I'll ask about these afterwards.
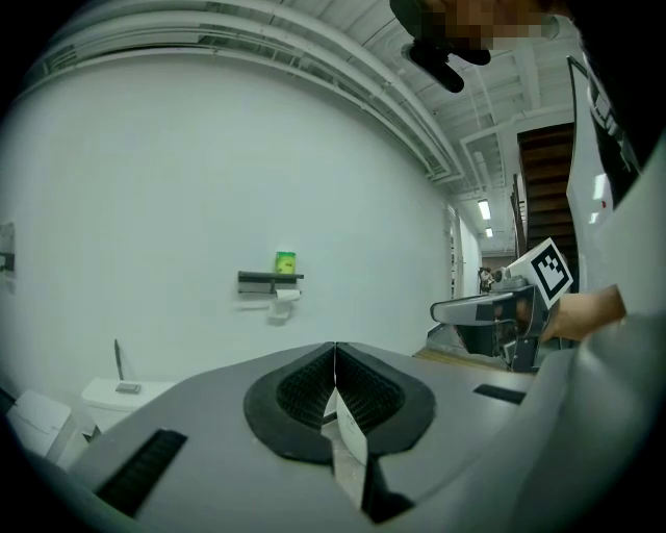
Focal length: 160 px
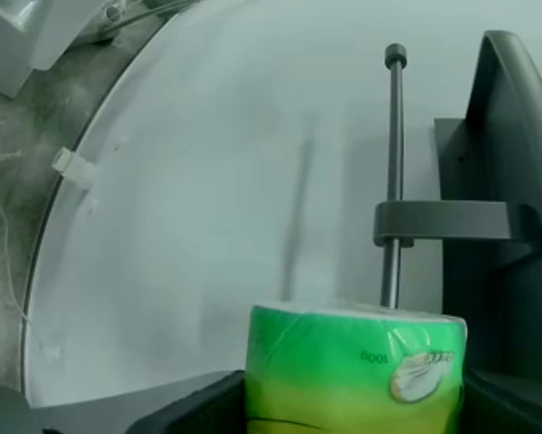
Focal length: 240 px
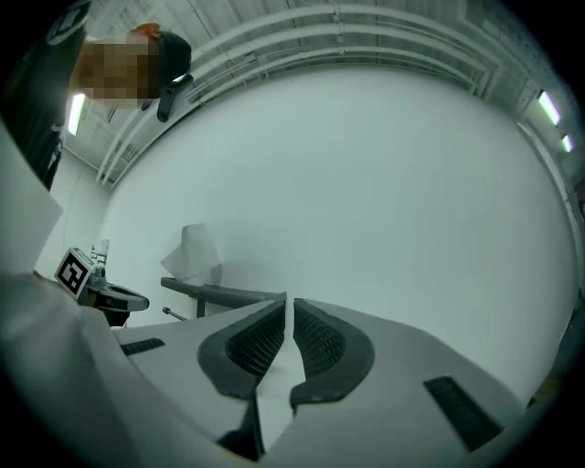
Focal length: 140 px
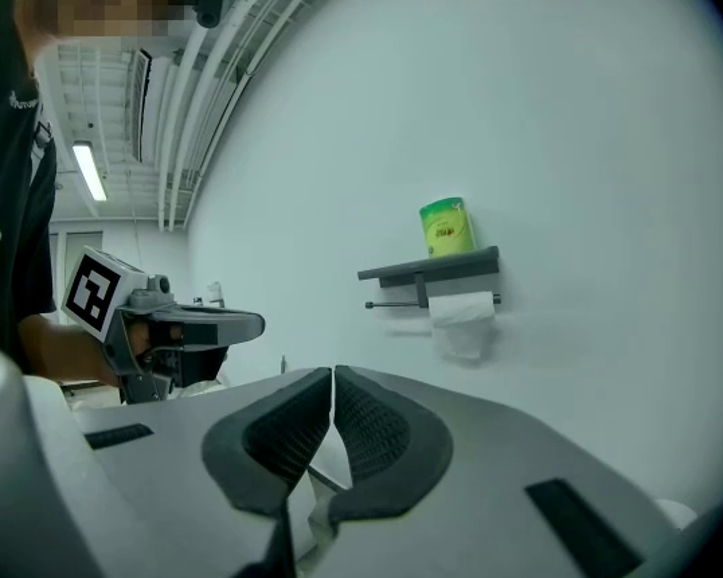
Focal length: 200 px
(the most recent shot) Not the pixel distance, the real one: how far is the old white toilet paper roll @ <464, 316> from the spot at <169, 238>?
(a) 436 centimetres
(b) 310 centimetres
a
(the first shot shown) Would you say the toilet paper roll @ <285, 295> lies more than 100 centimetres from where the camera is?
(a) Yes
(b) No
b
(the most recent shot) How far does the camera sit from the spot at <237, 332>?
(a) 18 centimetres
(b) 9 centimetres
a
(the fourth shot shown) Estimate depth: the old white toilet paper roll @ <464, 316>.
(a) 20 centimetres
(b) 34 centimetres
b
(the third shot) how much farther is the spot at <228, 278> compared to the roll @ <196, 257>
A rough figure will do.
5 centimetres
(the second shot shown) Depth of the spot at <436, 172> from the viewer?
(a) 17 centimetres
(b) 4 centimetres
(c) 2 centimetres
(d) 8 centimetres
a
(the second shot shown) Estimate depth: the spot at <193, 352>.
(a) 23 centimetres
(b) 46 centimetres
a
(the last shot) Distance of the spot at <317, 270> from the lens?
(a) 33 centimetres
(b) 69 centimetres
b
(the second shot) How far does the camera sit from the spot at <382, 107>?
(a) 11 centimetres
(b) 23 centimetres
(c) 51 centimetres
b
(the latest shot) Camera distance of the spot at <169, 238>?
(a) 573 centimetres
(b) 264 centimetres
b
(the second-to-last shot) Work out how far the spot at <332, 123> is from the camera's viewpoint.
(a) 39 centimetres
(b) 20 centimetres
a
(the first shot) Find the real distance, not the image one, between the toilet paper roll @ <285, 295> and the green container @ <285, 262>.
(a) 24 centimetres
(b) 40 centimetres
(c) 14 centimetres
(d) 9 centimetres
c
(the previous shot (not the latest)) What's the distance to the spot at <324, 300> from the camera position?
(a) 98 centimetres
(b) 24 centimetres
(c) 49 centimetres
b
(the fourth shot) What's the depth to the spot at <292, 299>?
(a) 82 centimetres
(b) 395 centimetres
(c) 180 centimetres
a
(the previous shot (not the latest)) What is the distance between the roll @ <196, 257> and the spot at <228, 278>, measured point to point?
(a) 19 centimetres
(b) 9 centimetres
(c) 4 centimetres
b
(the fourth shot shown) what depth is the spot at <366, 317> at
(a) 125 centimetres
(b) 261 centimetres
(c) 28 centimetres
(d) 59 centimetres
d
